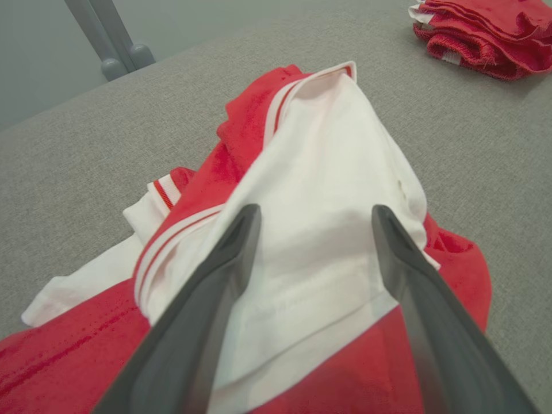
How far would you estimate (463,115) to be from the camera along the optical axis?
226mm

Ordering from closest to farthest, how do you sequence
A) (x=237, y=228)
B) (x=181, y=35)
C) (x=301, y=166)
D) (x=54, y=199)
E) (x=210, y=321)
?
(x=210, y=321)
(x=237, y=228)
(x=301, y=166)
(x=54, y=199)
(x=181, y=35)

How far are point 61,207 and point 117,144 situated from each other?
6.1 centimetres

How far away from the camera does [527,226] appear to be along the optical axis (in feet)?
0.56

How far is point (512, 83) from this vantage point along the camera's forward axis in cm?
24.6

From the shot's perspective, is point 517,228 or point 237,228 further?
point 517,228

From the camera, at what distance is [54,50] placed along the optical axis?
0.51 m

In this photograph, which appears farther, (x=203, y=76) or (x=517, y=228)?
(x=203, y=76)

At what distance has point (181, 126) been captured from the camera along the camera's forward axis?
9.19 inches

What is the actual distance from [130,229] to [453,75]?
31.3 cm

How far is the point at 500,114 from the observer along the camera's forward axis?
8.87 inches

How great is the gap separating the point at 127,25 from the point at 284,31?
38.7 centimetres

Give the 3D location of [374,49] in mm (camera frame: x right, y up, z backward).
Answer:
(105, 169, -283)

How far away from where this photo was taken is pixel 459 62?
0.26 m

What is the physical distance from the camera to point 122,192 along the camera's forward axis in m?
0.20

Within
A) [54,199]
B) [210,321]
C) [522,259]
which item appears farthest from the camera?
[54,199]

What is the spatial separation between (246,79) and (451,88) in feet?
0.64

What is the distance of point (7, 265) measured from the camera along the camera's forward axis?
18.2 centimetres

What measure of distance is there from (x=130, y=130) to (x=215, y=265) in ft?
0.66

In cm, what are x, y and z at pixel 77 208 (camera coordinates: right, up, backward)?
(-13.1, -0.1, -19.9)

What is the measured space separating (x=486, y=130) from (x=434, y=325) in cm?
23.0

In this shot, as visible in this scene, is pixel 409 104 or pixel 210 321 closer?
pixel 210 321

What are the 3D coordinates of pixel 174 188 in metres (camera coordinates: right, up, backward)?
(-0.061, 0.011, -0.177)
